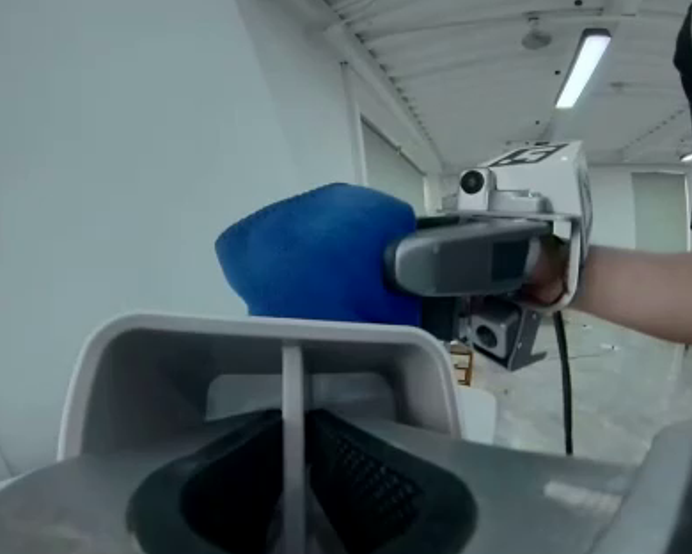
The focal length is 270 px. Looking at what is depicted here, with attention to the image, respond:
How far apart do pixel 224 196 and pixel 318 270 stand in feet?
2.731

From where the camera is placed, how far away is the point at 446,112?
9.045 feet

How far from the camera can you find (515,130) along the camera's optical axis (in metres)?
3.030

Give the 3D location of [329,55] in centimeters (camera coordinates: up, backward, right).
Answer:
(138.5, -141.0, -4.7)

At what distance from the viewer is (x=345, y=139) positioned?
1580 millimetres

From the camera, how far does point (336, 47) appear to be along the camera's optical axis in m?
1.407

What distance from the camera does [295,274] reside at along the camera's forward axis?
0.343 ft

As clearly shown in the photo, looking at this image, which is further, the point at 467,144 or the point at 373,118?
the point at 467,144

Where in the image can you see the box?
(247,356)

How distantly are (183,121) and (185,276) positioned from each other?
473 mm

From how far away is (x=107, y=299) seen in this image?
48.1 centimetres

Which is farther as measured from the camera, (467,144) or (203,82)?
(467,144)

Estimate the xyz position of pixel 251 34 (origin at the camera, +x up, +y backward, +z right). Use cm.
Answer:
(101.5, -83.7, -34.3)

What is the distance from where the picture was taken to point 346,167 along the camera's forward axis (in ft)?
5.269

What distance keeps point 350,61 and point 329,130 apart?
2.286ft

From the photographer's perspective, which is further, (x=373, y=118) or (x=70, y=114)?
(x=373, y=118)

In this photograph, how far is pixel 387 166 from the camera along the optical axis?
2.825 metres

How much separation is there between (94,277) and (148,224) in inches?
7.73
